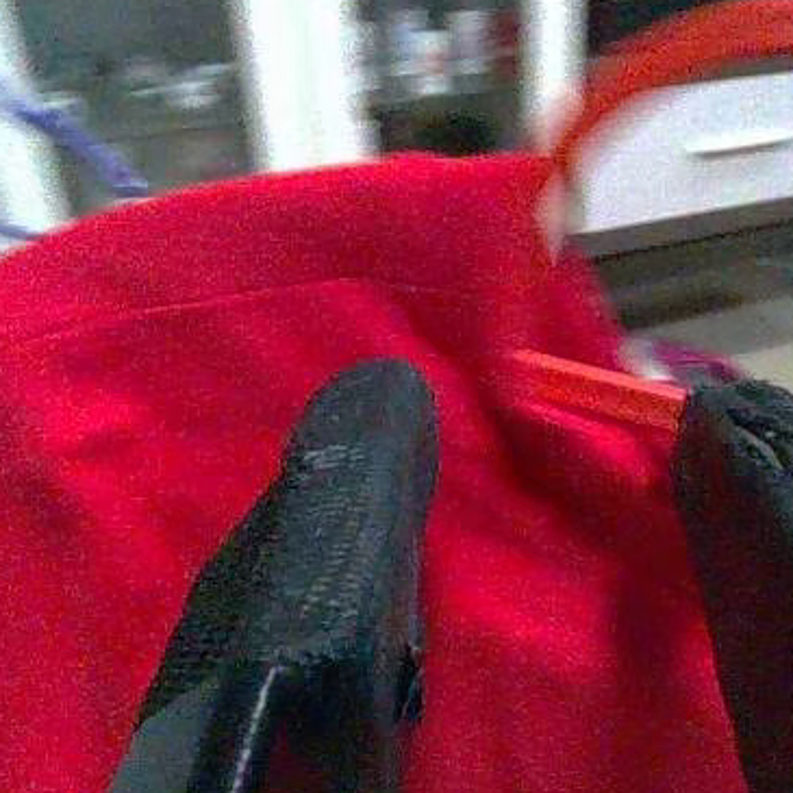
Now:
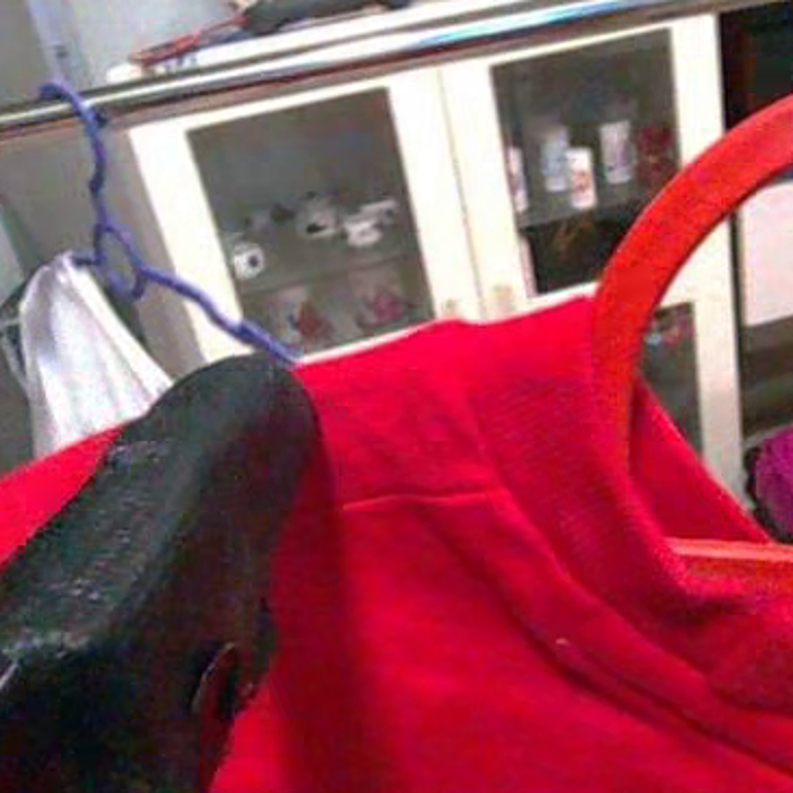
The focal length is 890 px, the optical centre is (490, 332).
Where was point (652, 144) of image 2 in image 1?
[509, 37]
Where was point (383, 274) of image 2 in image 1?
[216, 143]
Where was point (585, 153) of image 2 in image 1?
[441, 37]
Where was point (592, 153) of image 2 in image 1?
[448, 38]
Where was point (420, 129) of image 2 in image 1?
out of view
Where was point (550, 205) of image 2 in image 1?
[402, 88]
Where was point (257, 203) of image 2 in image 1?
[78, 48]
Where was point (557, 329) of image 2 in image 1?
moved
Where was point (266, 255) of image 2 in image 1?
[86, 107]
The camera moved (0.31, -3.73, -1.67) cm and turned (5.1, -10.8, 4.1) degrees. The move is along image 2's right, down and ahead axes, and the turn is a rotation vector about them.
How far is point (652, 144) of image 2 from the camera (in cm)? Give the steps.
Match in image 1: (509, 37)
Lens distortion: small
Corrected for the turn = (509, 37) rotated by (-5.1, 10.8, -4.1) degrees = (658, 111)
Disparity in y = 111 − 144 = -33 px
Pixels from centre = 111 − 332 = -221 px
Depth = (focal length × move down − pixels from centre × move ahead) ÷ disparity = (890 × (-3.73) − (-221) × (-1.67)) ÷ (-33) = (-3319.7 − 369.07) ÷ (-33) = -3688.77 ÷ (-33) = 111.8 cm
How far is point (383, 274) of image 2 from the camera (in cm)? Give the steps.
Match in image 1: (216, 143)
Lens distortion: small
Corrected for the turn = (216, 143) rotated by (-5.1, 10.8, -4.1) degrees = (385, 243)
Disparity in y = 243 − 274 = -31 px
Pixels from centre = 243 − 332 = -89 px
Depth = (focal length × move down − pixels from centre × move ahead) ÷ disparity = (890 × (-3.73) − (-89) × (-1.67)) ÷ (-31) = (-3319.7 − 148.63) ÷ (-31) = -3468.33 ÷ (-31) = 111.9 cm
